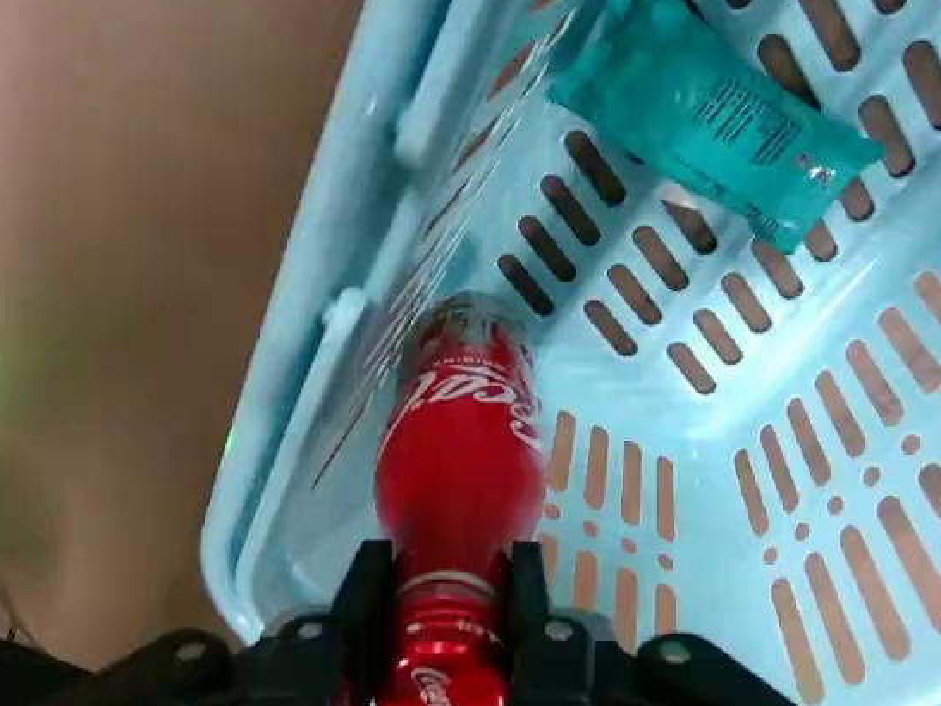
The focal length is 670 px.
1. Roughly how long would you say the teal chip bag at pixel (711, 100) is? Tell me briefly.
About 0.115 meters, I think.
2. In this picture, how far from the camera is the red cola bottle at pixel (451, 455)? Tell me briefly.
The red cola bottle at pixel (451, 455) sits about 0.168 meters away.
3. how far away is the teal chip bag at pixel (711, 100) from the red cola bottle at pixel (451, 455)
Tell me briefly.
About 0.177 meters apart.
